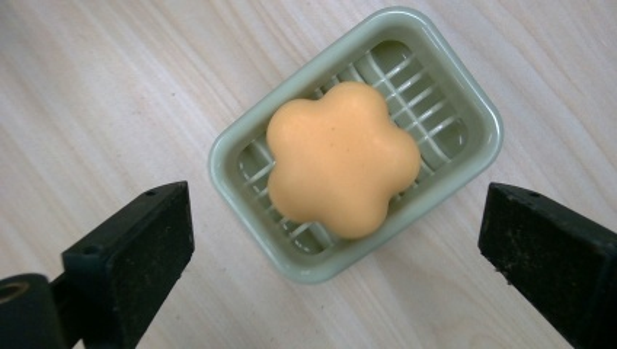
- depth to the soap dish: 14 cm
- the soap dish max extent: 12 cm
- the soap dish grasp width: 8 cm
